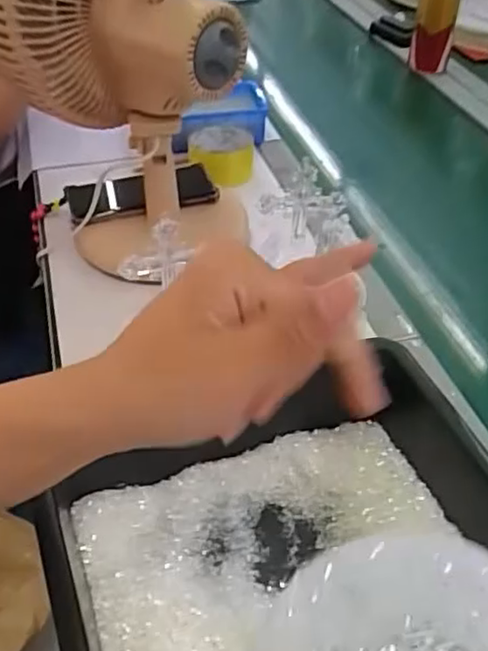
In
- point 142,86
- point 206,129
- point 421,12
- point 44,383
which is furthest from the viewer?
point 421,12

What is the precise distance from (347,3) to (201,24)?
3.996 feet

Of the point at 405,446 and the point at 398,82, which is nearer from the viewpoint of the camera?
the point at 405,446

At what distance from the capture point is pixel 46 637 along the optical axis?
2.653ft

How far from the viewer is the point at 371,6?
1.54m

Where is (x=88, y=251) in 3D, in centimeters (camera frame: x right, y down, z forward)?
(-16.8, -7.9, 70.3)

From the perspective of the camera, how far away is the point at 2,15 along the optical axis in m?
0.55

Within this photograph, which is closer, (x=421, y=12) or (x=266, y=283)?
(x=266, y=283)

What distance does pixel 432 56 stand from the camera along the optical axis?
1.09 metres

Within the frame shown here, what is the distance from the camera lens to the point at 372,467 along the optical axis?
474 mm

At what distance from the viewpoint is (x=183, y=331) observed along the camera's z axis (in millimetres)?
243

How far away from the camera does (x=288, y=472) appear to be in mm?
480

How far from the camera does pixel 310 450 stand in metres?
0.48

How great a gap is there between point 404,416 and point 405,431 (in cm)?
1.2

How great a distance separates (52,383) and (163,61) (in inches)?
14.50

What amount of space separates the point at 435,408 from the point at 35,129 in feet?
2.33

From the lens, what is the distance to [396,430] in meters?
0.50

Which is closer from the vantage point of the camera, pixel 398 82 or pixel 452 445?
pixel 452 445

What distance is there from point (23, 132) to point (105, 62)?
0.36m

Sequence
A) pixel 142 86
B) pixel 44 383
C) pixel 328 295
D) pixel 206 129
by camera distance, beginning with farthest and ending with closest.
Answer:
1. pixel 206 129
2. pixel 142 86
3. pixel 44 383
4. pixel 328 295

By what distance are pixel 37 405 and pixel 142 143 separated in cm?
41.7

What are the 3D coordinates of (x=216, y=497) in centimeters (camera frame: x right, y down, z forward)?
(-2.0, 12.7, 47.0)

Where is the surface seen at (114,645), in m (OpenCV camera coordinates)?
(-0.074, 0.182, 0.359)
